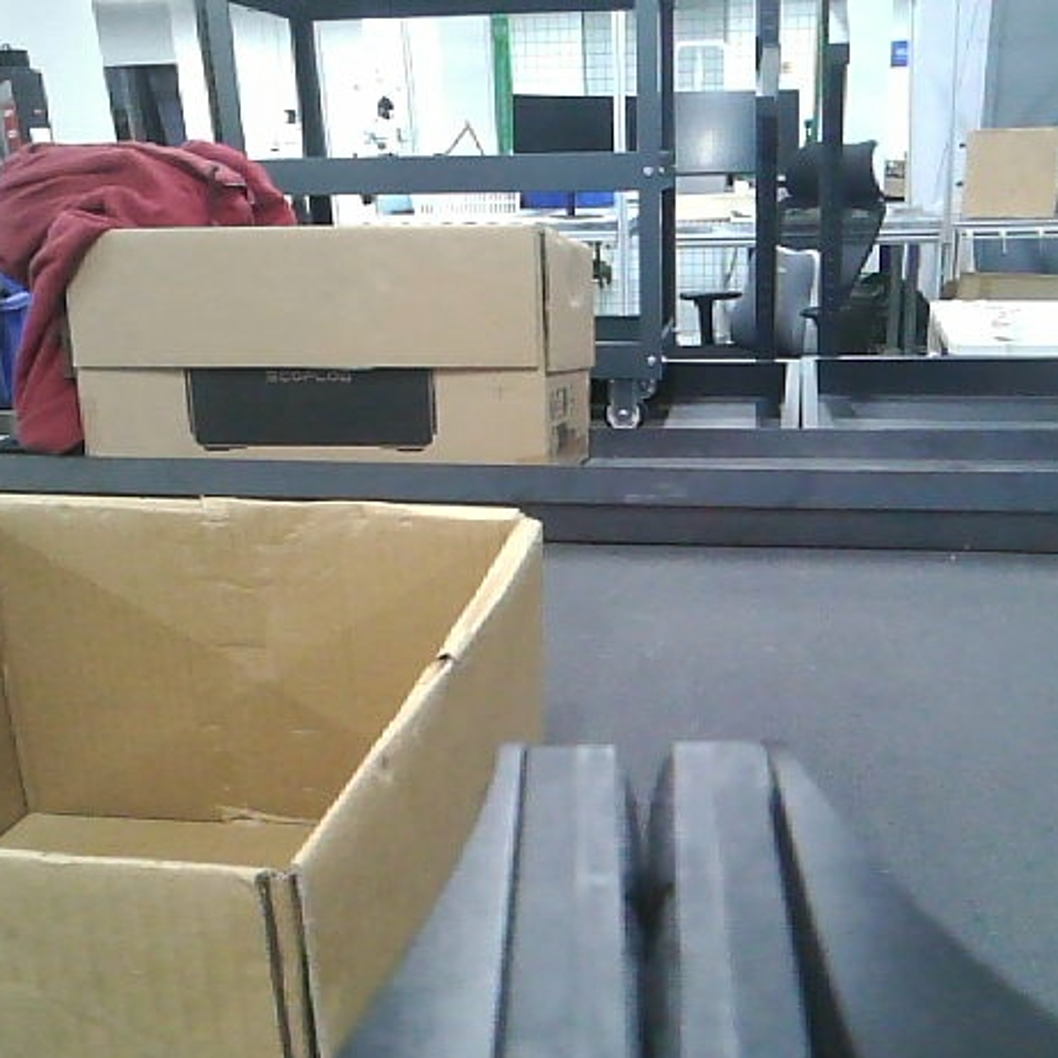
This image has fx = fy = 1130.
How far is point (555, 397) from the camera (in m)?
1.12
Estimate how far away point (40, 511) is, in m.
0.63
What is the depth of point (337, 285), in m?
1.09
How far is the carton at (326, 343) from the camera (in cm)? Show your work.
Real size ≈ 51.5 cm
Opposite edges: (72, 343), (594, 343)
Size in the image = 594 - 72 = 522 px
Distance = focal length × real size / size in the image = 1130 × 51.5 / 522 = 111.5 cm
